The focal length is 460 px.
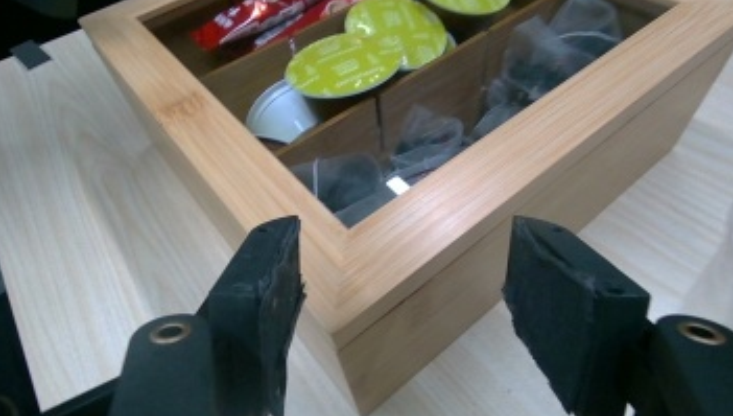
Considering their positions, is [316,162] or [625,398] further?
[316,162]

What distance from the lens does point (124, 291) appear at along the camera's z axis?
232 millimetres

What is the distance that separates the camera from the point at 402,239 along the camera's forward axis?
0.432ft

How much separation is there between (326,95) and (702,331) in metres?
0.153

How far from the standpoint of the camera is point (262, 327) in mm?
69

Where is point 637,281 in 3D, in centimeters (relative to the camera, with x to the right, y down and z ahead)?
(12.7, 3.4, 21.1)

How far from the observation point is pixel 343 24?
0.790 ft

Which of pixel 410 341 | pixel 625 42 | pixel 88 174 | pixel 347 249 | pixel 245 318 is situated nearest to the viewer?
pixel 245 318

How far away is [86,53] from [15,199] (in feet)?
0.542

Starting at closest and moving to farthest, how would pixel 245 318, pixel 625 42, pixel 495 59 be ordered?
pixel 245 318
pixel 625 42
pixel 495 59

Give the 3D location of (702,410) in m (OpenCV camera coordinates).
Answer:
(0.038, 0.023, 0.051)

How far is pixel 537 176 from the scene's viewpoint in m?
0.144

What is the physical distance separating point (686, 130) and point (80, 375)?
1.149 ft

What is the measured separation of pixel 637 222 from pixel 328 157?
6.36 inches

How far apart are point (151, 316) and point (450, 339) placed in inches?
5.69

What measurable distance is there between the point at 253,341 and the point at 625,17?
244 mm

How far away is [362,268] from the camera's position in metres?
0.126

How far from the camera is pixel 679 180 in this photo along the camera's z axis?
0.246m

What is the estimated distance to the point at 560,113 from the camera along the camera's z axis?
16.0 centimetres

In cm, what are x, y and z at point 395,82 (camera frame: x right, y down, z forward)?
(1.3, -5.4, 19.8)

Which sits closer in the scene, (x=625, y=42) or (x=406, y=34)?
(x=625, y=42)

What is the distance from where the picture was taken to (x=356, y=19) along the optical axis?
9.27 inches

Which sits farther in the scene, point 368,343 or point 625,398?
point 368,343
